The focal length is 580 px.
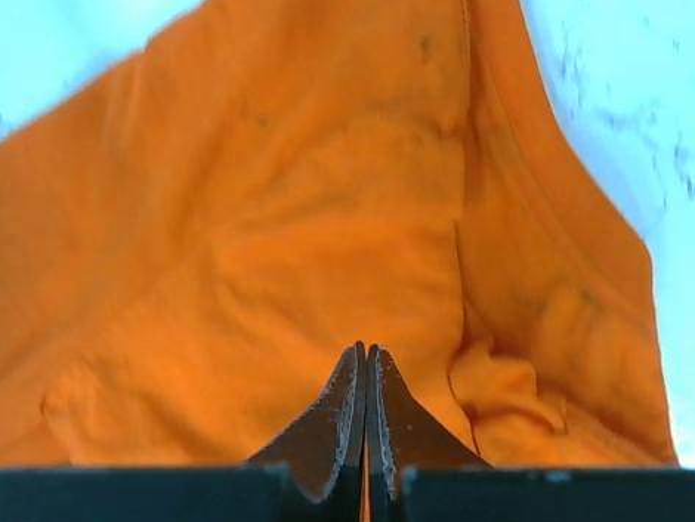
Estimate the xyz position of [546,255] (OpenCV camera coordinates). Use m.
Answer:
(0.066, -0.002, 0.188)

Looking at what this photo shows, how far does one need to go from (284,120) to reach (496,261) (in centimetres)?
8.9

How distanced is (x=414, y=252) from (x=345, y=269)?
26mm

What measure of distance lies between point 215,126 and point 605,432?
0.565 feet

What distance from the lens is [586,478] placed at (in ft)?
0.107

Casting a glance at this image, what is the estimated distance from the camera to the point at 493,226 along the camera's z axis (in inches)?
7.71

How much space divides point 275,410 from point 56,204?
125 millimetres

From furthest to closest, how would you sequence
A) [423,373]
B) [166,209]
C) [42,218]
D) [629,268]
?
[42,218] → [166,209] → [423,373] → [629,268]

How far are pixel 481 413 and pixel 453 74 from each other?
111 millimetres

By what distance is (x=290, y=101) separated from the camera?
20.7 cm

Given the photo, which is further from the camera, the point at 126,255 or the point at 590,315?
the point at 126,255

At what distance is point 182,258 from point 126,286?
29mm

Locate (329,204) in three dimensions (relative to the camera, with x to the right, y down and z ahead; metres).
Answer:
(-0.006, -0.019, 0.202)

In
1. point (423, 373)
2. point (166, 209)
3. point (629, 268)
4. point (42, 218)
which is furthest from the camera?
point (42, 218)

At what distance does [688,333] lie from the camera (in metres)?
0.191

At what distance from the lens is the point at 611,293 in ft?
0.591

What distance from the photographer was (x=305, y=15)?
203 millimetres

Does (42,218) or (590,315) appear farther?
(42,218)

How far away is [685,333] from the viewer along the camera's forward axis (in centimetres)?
19.1

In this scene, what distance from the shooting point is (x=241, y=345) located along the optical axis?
226 millimetres

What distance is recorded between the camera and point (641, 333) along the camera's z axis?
18.0cm

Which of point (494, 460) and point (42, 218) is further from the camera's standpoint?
point (42, 218)

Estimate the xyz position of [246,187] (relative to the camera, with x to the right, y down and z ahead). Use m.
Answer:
(-0.037, -0.027, 0.216)
